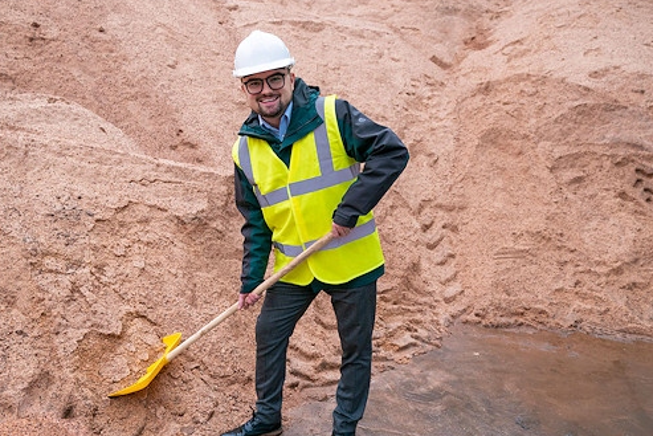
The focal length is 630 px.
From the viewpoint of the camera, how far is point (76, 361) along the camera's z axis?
9.03 ft

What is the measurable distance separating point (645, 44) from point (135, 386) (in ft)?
17.6

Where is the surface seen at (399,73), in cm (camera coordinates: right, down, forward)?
(71, -142, 627)

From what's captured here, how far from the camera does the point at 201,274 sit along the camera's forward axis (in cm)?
343

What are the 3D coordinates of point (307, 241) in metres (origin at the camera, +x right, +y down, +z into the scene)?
(-0.08, 0.10, 2.66)

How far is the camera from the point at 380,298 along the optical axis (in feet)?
14.0

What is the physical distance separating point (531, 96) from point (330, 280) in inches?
143

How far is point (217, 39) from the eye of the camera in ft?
19.0

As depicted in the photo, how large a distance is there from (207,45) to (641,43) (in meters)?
3.91

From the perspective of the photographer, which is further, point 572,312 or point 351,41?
point 351,41

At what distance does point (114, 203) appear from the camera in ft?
11.0

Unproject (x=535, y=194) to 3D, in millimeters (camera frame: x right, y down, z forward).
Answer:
(1624, -182, 4985)

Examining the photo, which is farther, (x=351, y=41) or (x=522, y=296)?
(x=351, y=41)

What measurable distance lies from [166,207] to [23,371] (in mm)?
1225

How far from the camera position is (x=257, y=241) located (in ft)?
9.26

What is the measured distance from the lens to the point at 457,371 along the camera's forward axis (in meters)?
3.66

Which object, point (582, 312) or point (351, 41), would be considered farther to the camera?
point (351, 41)

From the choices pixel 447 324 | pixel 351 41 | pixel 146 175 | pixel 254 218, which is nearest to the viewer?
pixel 254 218

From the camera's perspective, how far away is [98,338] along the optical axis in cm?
287

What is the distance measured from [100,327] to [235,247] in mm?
1040

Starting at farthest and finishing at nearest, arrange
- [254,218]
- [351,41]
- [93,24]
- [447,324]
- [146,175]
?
[351,41], [93,24], [447,324], [146,175], [254,218]

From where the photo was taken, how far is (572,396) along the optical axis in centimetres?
338

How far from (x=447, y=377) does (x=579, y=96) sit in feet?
9.59
